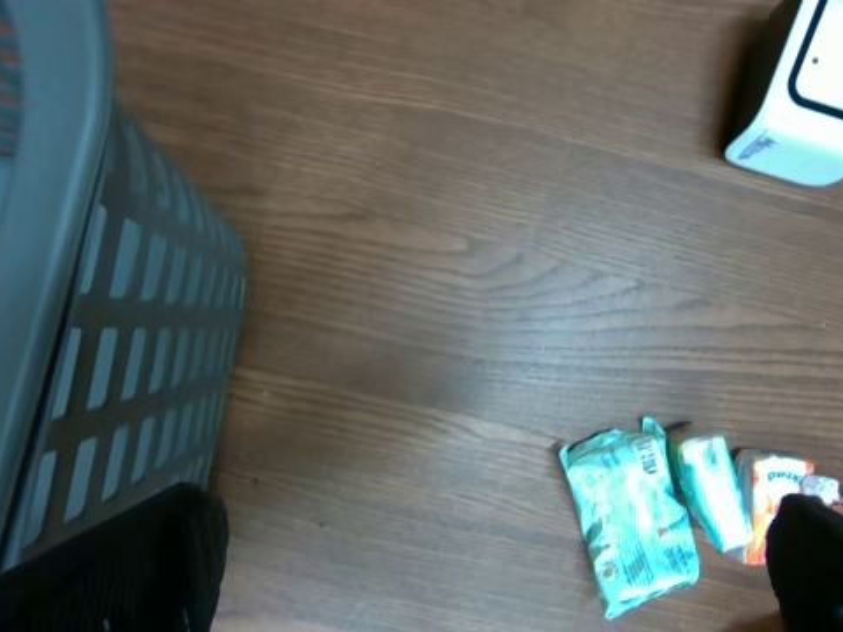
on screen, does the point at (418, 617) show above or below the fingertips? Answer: In the photo, the point at (418, 617) is below the fingertips.
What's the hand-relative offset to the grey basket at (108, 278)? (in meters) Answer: It needs 0.116 metres left, 0.007 metres up and 0.088 metres forward.
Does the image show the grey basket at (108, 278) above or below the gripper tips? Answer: The grey basket at (108, 278) appears above the gripper tips in the image.
